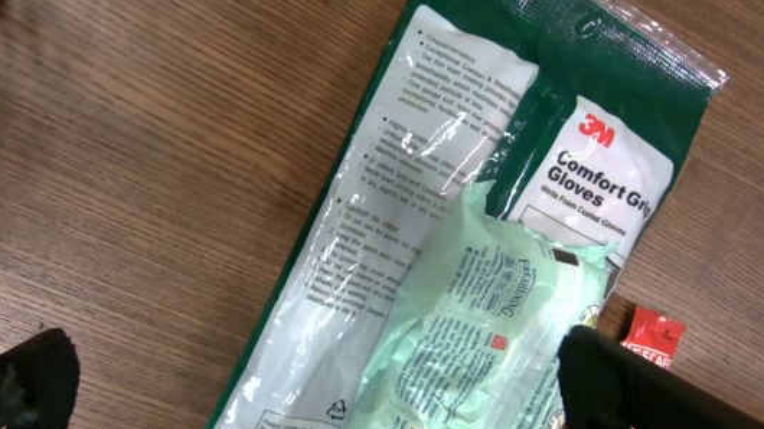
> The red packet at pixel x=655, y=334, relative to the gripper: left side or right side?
right
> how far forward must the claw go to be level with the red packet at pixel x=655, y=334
3 in
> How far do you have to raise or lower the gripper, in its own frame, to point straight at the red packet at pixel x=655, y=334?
down: 3 in
